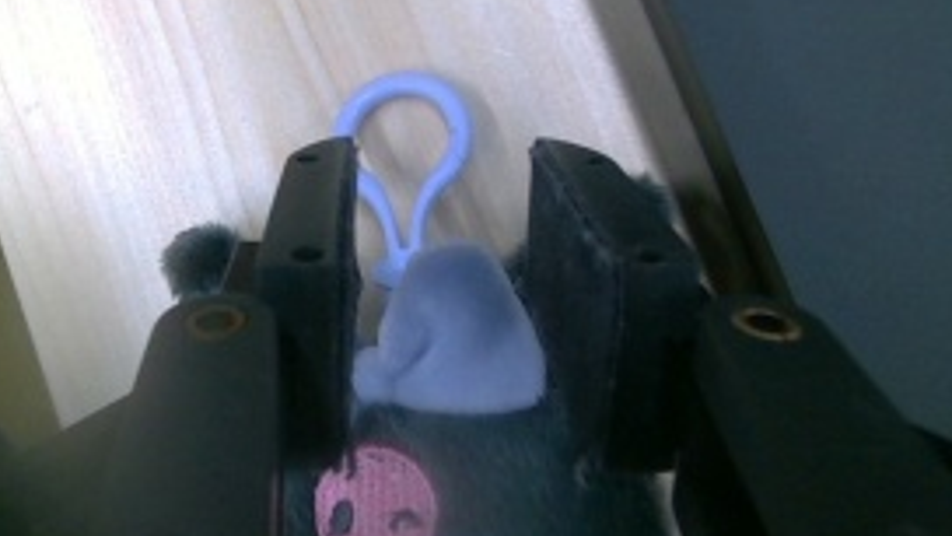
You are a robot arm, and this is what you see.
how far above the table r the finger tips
around 0.038 m
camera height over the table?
around 0.149 m
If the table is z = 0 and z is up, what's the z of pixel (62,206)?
around 0.000 m
